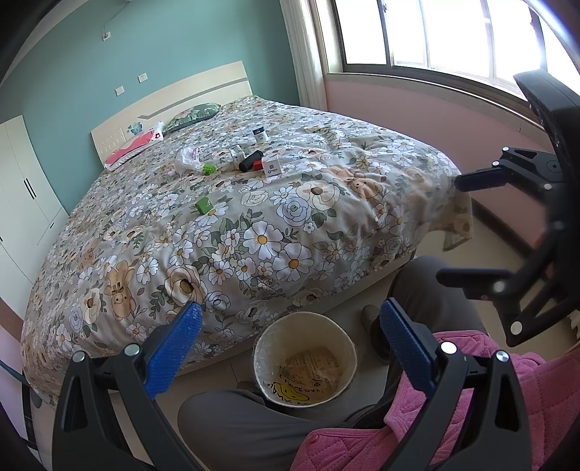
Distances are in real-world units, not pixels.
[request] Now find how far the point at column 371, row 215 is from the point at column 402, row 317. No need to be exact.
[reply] 40 cm
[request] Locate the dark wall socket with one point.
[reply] No dark wall socket visible
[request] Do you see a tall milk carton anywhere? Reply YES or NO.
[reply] NO
